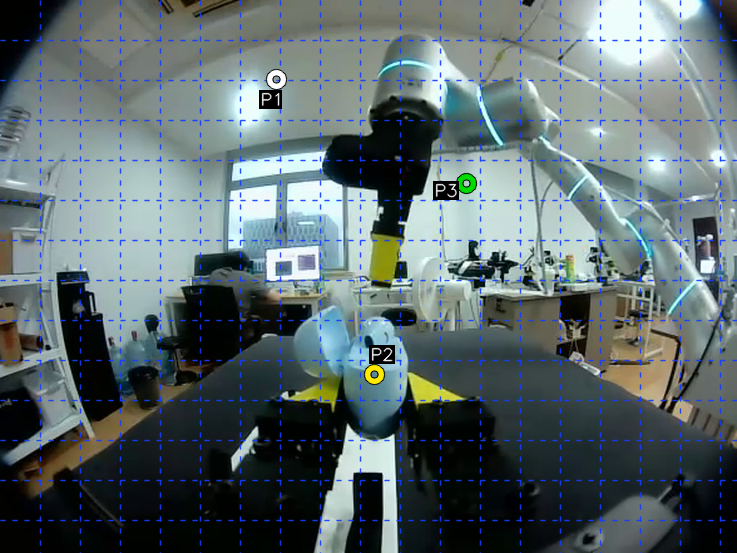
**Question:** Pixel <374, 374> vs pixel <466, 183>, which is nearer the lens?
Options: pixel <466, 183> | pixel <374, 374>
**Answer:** pixel <374, 374>

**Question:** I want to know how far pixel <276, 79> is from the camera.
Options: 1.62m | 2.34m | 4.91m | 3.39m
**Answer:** 1.62m

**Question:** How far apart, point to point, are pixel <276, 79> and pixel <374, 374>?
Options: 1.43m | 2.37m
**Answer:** 2.37m

